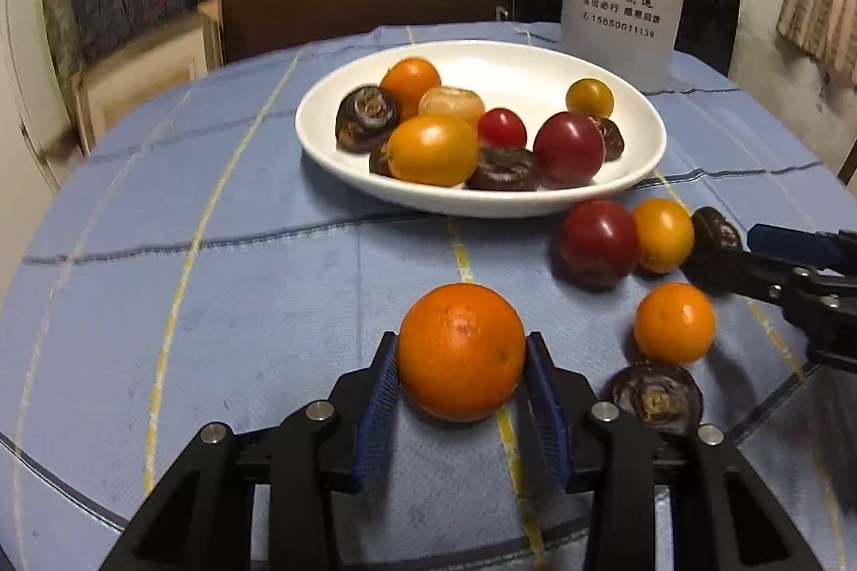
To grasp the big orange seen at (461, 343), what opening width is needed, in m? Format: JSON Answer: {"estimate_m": 0.040}
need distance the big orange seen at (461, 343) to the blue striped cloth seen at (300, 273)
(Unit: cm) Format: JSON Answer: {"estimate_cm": 10.5}
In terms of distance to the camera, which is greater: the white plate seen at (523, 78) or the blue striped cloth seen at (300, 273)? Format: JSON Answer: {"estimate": "white plate"}
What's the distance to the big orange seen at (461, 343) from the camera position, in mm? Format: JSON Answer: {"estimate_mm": 102}
